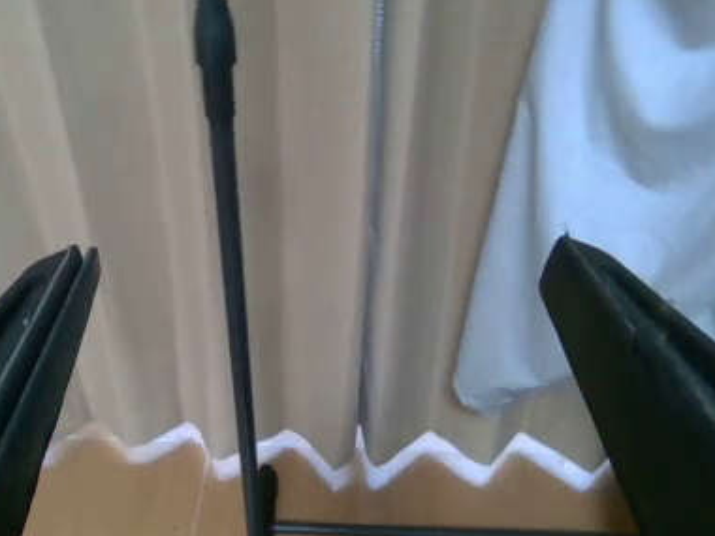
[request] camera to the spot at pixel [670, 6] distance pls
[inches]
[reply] 25.4
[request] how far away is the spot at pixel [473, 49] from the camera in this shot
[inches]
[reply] 29.6
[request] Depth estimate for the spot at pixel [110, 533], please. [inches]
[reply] 38.9
